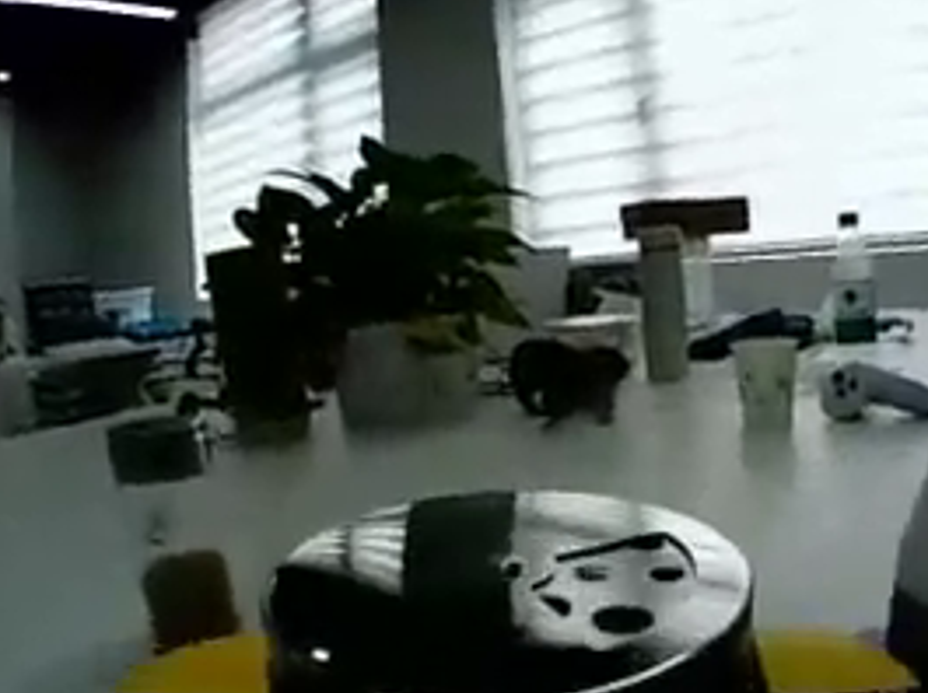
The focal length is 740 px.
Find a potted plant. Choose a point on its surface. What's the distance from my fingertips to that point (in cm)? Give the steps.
Where the fingertips would meet: at (510, 594), depth ≈ 12.4 cm
Potted plant: at (386, 253), depth ≈ 90.0 cm
Ahead = object depth − fingertip depth = 90.0 − 12.4 = 77.6 cm
Right of the fingertips ≈ -16.8 cm
Down from the fingertips ≈ -12.1 cm
Straight-line distance = √(ahead² + right² + down²) = √(77.6² + (-16.8)² + (-12.1)²) = 80.3 cm
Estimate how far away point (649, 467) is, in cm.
63.3
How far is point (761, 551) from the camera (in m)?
0.421
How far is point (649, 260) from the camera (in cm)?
105.2
